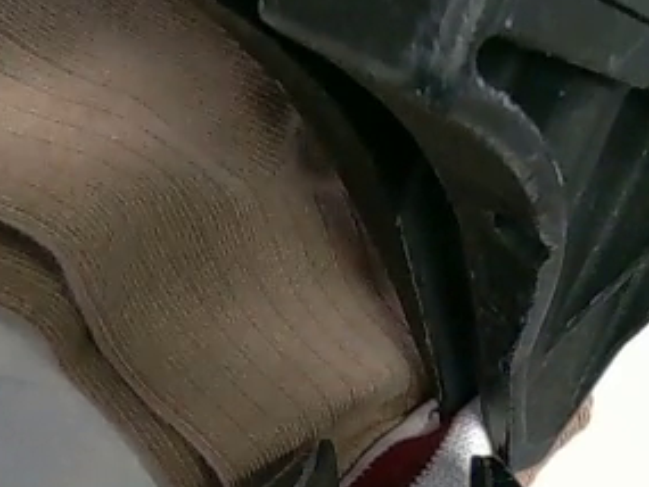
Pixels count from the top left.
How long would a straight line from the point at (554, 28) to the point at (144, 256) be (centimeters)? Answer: 9.3
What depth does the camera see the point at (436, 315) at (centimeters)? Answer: 15.1
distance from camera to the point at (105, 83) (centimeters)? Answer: 15.3
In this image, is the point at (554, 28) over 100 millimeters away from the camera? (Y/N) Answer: N
